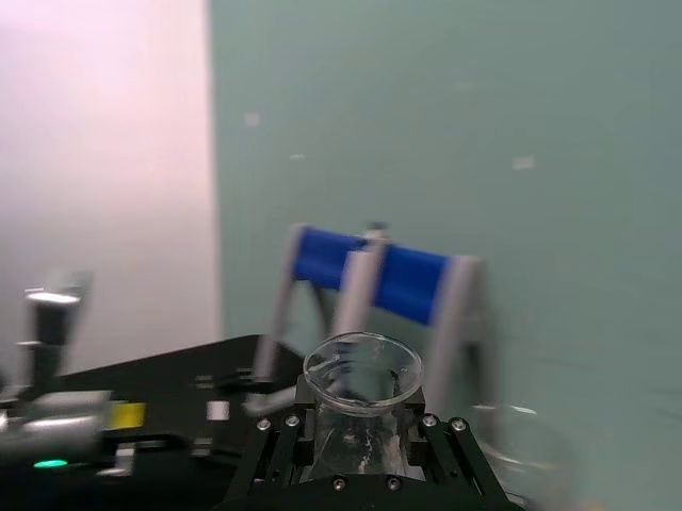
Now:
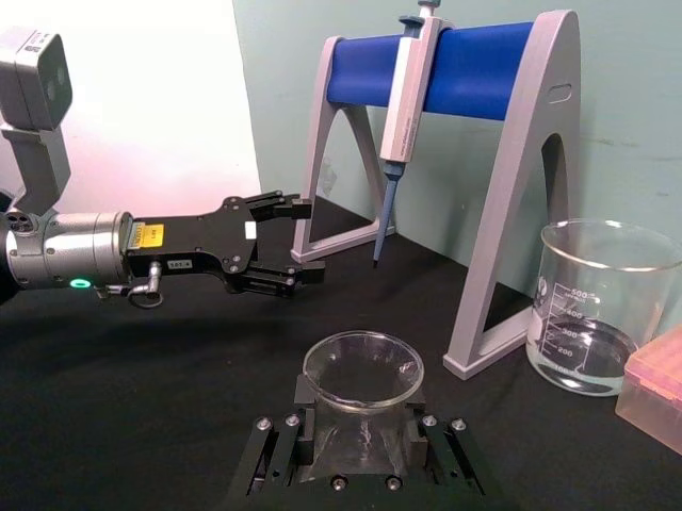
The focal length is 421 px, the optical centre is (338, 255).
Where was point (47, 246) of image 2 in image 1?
[27, 429]
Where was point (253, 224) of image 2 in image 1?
[221, 403]
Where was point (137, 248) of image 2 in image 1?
[113, 429]
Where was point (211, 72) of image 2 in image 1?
[185, 215]
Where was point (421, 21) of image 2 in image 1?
[371, 241]
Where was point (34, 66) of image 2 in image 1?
[65, 303]
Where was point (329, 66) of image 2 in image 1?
[294, 247]
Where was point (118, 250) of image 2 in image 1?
[94, 432]
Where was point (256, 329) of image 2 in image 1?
[208, 496]
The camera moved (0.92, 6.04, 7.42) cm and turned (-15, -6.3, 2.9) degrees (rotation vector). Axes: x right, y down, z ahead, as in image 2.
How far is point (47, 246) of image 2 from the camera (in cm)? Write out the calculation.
Match in image 1: (27, 429)
Lens distortion: small
Corrected for the turn = (27, 429) rotated by (15, 6.3, -2.9) degrees = (117, 315)
Shift in x = 117 - 47 = 70 px
Pixels from centre = 117 - 338 = -221 px
Depth = (focal length * move right - pixels from centre * move ahead) / shift = (421 * 0.92 - (-221) * 7.42) / 70 = (387.32 - (-1639.82)) / 70 = 2027.14 / 70 = 29.0 cm
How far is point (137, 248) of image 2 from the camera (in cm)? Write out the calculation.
Match in image 1: (113, 429)
Lens distortion: small
Corrected for the turn = (113, 429) rotated by (15, 6.3, -2.9) degrees = (188, 314)
Shift in y = 314 - 248 = 66 px
Pixels from centre = 314 - 255 = 59 px
Depth = (focal length * move down - pixels from centre * move ahead) / shift = (421 * 6.04 - 59 * 7.42) / 66 = (2542.84 - 437.78) / 66 = 2105.06 / 66 = 31.9 cm
